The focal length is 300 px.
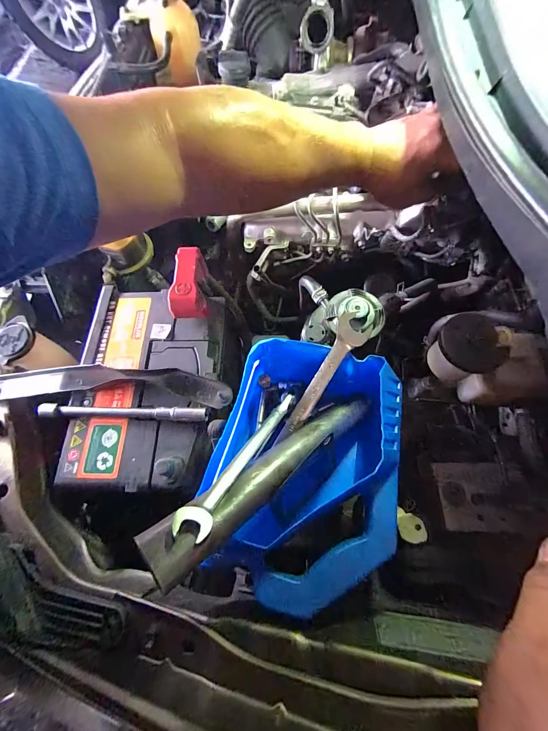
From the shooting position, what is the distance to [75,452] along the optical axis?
33.5 centimetres

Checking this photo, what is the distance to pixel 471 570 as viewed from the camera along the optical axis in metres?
0.27

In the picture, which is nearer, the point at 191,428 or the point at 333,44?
the point at 191,428

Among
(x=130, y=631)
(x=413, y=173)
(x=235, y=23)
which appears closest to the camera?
(x=130, y=631)

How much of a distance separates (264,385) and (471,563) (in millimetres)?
261

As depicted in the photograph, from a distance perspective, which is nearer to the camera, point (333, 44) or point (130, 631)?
point (130, 631)

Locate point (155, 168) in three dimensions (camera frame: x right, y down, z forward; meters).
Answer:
(-0.091, -0.151, 0.229)

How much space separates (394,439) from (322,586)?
4.99 inches

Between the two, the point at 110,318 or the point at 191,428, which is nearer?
the point at 191,428

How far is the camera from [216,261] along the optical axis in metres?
0.65

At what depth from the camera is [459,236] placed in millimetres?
448

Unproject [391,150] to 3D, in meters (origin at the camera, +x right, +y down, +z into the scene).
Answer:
(0.122, -0.224, 0.312)

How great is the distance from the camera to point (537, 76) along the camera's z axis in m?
0.22

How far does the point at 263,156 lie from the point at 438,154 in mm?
182

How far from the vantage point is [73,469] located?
0.33 meters

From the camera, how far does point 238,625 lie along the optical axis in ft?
0.69

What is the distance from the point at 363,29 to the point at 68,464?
92.0cm

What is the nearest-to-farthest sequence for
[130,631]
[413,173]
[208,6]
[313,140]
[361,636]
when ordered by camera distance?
[361,636], [130,631], [313,140], [413,173], [208,6]

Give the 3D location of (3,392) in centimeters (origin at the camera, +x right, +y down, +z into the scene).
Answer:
(-35.4, 3.5, 39.1)

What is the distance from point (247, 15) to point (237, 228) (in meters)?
0.39

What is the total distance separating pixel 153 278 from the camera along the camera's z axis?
0.50 m

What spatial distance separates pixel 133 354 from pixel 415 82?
1.954 ft

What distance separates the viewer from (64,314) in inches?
18.46
